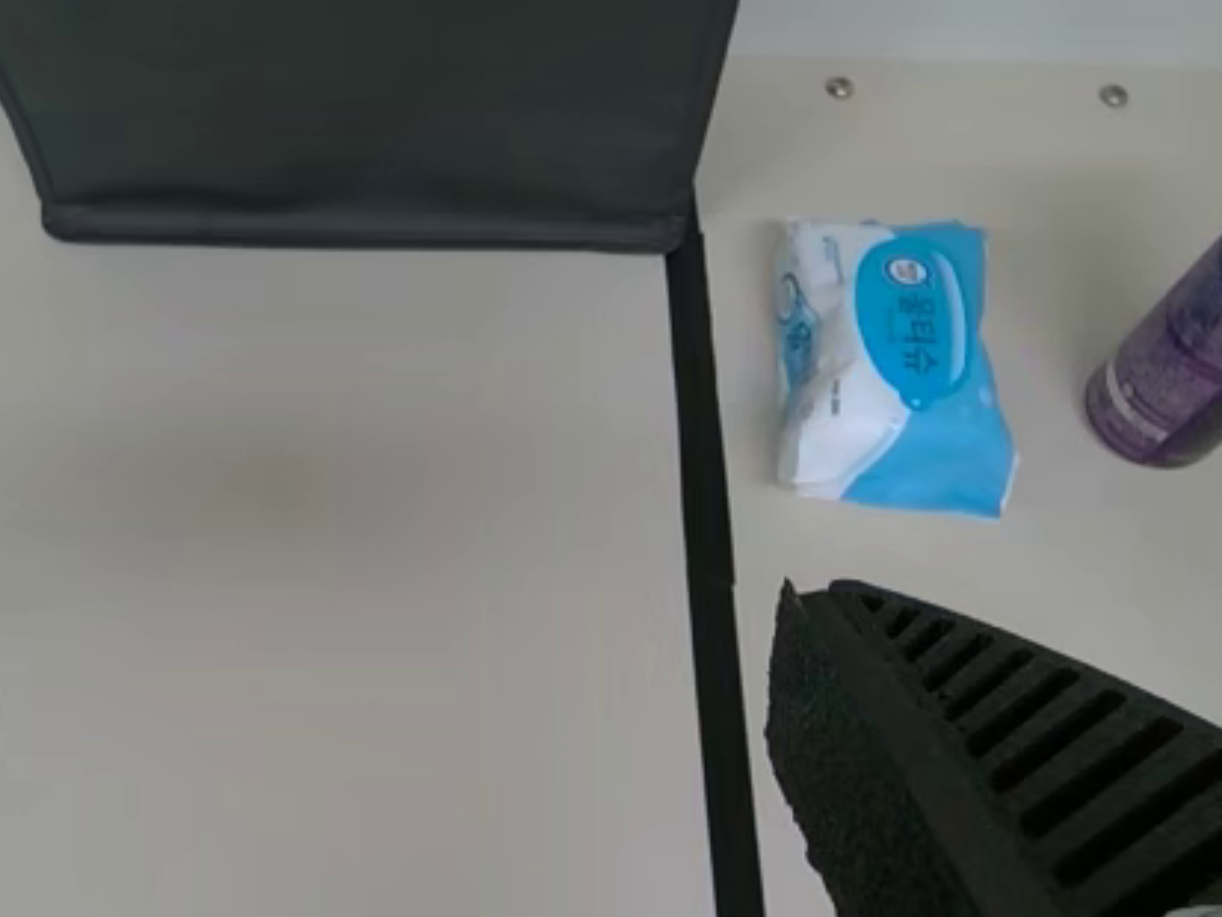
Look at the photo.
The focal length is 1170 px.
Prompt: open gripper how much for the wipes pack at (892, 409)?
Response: Maybe 82 millimeters.

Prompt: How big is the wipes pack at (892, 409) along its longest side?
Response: My estimate is 118 millimeters.

